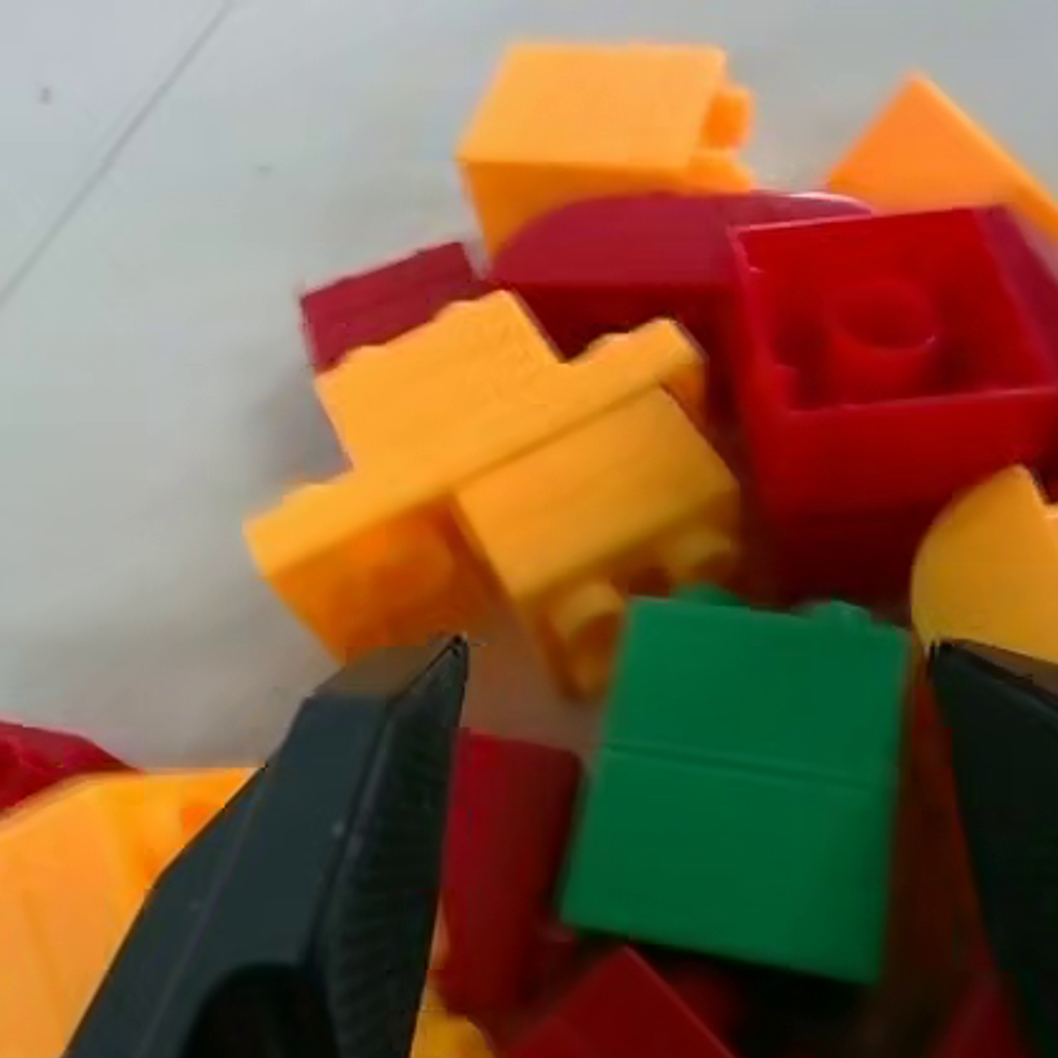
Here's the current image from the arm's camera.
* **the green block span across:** 3 cm
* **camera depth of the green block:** 10 cm
